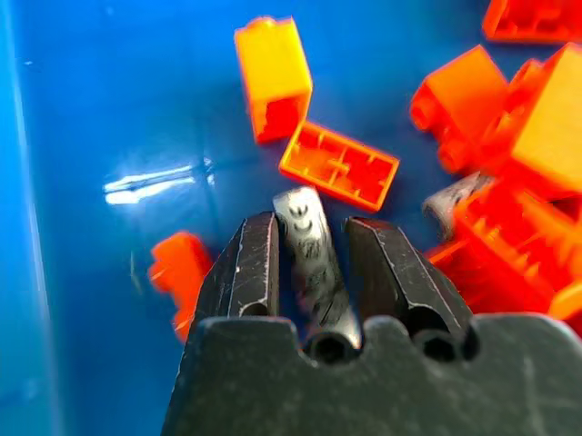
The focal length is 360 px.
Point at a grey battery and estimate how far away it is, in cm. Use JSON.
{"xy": [324, 299], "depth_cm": 10.3}
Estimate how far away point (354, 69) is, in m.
0.116
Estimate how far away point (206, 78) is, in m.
0.115
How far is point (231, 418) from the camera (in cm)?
4.7
